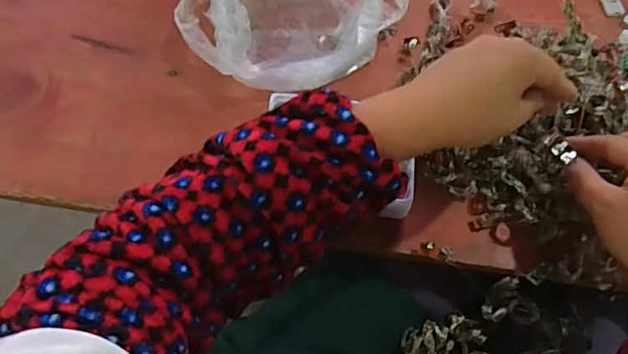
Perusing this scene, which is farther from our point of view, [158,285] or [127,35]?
[127,35]

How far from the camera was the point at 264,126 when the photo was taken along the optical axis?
320mm

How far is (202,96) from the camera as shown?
48.8cm

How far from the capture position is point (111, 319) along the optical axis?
0.818 feet

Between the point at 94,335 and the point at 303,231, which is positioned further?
the point at 303,231

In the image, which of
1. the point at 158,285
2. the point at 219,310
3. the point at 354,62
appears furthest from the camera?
the point at 354,62

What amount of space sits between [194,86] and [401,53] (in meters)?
0.20

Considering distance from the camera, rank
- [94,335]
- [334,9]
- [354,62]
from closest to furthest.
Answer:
1. [94,335]
2. [354,62]
3. [334,9]

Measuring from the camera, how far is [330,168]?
29.9 cm

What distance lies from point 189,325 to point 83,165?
0.793 ft

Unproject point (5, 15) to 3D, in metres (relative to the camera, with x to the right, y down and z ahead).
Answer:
(-0.309, -0.163, 0.539)

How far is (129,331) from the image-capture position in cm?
25.0

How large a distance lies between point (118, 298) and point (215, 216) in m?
0.07

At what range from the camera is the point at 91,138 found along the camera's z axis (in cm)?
47.9

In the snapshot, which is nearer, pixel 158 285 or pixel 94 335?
pixel 94 335

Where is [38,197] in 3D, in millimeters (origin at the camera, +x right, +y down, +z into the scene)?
(-234, 17, 456)

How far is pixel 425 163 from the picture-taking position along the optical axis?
44.1 centimetres

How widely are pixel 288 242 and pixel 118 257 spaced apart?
0.09 metres

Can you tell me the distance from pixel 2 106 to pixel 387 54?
14.38 inches

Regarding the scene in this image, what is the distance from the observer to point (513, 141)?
419 millimetres

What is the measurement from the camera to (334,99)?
31.1 centimetres

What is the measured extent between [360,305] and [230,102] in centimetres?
22.2

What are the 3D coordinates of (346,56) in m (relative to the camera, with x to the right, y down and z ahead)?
(0.032, -0.114, 0.480)
